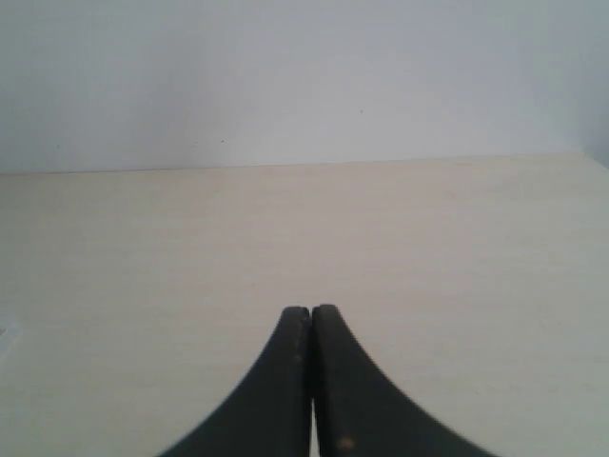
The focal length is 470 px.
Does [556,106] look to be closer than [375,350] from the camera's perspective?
No

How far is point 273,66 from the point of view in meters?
0.639

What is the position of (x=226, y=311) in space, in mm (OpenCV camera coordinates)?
(-70, 93, 430)

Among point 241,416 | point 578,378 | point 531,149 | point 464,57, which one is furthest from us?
point 531,149

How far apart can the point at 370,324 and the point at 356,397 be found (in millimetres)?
344

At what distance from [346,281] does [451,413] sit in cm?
16.2

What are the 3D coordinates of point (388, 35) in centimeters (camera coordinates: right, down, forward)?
(11.2, -22.7, 61.5)

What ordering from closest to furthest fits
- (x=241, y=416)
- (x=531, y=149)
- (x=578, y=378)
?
(x=241, y=416) → (x=578, y=378) → (x=531, y=149)

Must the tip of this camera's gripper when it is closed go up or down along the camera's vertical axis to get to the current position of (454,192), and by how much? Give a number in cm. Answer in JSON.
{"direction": "up", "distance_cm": 5.6}

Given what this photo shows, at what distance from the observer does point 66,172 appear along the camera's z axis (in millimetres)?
725

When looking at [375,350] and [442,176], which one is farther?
[442,176]

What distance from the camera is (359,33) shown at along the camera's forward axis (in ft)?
2.016

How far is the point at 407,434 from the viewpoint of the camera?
65 mm

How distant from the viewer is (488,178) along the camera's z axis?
2.140 feet

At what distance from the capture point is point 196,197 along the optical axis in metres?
0.636

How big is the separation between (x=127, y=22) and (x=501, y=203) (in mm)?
532

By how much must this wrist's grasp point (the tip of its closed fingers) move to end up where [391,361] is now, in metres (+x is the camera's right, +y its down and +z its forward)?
(0.068, 0.086, 0.252)

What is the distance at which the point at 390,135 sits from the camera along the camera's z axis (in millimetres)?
692

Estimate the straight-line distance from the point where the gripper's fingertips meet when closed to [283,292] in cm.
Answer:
33.5

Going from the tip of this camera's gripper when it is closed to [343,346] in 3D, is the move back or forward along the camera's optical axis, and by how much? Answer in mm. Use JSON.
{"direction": "back", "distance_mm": 26}

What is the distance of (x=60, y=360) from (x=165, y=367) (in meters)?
0.089

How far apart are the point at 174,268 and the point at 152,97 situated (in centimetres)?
29.0

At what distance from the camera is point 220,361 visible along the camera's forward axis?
37.9 centimetres

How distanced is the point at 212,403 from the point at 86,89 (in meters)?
0.504

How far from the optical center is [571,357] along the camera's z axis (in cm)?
37.1

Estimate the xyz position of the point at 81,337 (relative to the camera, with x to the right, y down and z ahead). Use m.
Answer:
(-0.191, 0.110, 0.407)

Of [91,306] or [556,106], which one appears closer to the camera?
[91,306]
